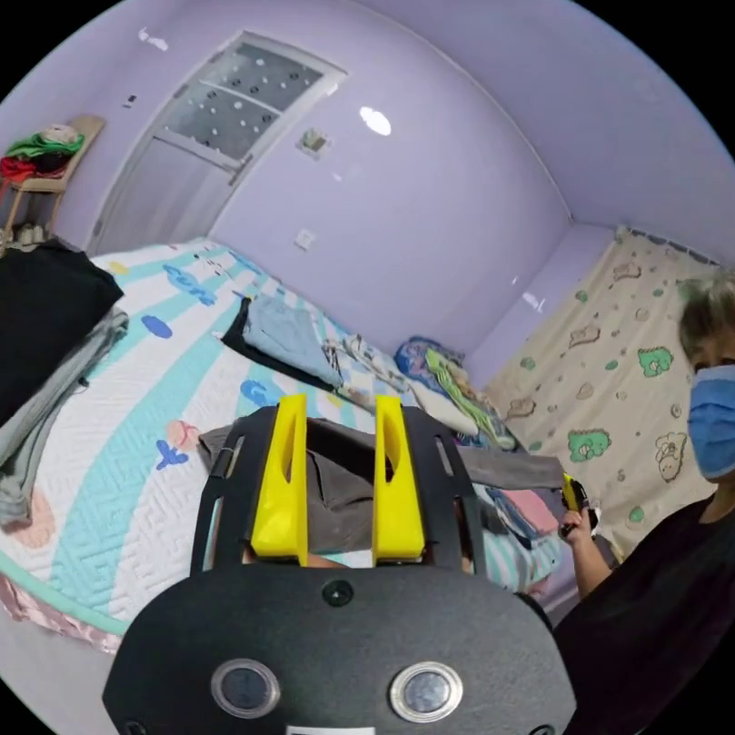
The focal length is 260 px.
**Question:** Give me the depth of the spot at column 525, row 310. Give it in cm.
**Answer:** 231.7 cm

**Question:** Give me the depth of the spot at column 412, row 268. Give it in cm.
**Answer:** 205.1 cm

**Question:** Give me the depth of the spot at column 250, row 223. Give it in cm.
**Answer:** 157.2 cm

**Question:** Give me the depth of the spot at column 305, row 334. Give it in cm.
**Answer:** 101.4 cm

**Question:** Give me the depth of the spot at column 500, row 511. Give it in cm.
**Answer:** 113.1 cm

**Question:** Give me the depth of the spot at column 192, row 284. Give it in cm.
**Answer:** 78.7 cm

